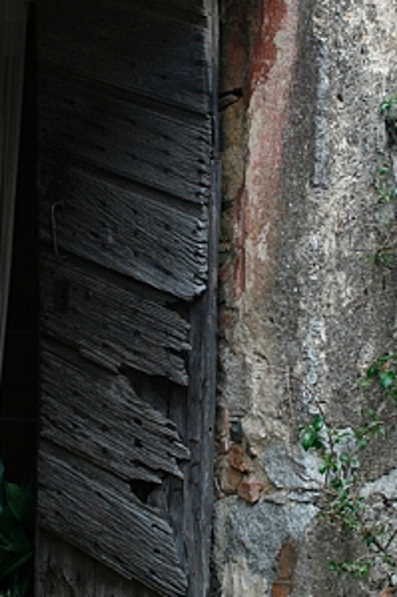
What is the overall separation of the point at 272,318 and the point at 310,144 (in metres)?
0.43

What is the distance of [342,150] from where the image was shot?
10.6 ft

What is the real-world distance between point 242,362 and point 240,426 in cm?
16

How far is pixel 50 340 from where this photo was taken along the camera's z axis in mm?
3683

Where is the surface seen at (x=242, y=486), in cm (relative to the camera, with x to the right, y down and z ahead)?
(11, 46, 331)

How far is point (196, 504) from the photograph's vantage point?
132 inches

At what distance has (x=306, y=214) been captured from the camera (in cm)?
318

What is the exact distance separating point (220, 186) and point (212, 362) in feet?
1.44

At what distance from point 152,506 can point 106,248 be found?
68 centimetres

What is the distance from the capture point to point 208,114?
3322 millimetres

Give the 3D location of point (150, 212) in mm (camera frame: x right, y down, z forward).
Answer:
(-122, -218, 3422)

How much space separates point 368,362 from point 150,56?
0.96 m

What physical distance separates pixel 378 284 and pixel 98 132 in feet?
2.80

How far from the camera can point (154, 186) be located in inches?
135

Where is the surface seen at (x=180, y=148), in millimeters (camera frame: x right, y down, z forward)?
(-45, -374, 3361)

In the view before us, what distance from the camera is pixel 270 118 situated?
3.27 meters

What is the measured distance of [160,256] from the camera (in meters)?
3.39

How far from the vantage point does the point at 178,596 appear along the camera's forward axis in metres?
3.34
